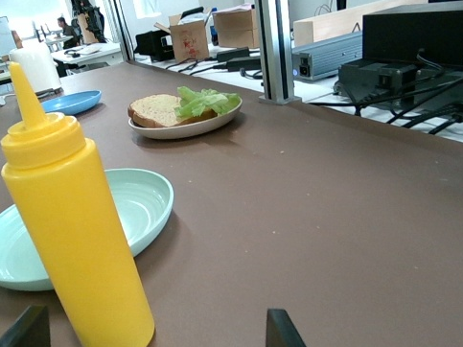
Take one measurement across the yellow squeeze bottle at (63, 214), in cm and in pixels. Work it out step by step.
Actual span ≈ 4.5 cm
Endpoints: (28, 230), (111, 193)
Apparent span = √((111 - 28)² + (230 - 193)²) = 91 px
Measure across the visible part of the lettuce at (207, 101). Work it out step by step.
Actual span ≈ 10.3 cm
Endpoints: (180, 101), (240, 101)
Apparent span = 240 - 180 = 60 px
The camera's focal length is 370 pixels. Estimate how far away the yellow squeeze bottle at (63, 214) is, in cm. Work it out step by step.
Depth = focal length · actual span / apparent span = 370 · 4.5 / 91 = 18.3 cm
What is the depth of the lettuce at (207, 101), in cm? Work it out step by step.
Depth = focal length · actual span / apparent span = 370 · 10.3 / 60 = 63.5 cm
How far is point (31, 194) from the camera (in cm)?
17.2
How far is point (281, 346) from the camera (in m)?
0.124
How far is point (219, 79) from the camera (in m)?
0.985
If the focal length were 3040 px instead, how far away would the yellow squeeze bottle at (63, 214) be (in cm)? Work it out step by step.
Depth = focal length · actual span / apparent span = 3040 · 4.5 / 91 = 150.3 cm
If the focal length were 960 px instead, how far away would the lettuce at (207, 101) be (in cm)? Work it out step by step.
Depth = focal length · actual span / apparent span = 960 · 10.3 / 60 = 164.8 cm
